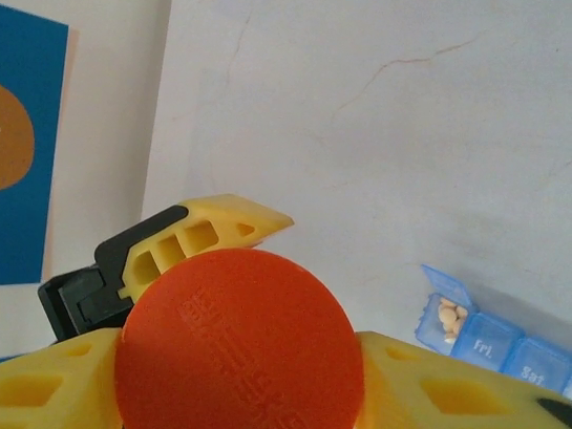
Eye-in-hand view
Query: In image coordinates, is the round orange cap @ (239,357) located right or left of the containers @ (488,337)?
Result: Left
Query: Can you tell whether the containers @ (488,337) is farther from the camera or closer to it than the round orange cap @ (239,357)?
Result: Farther
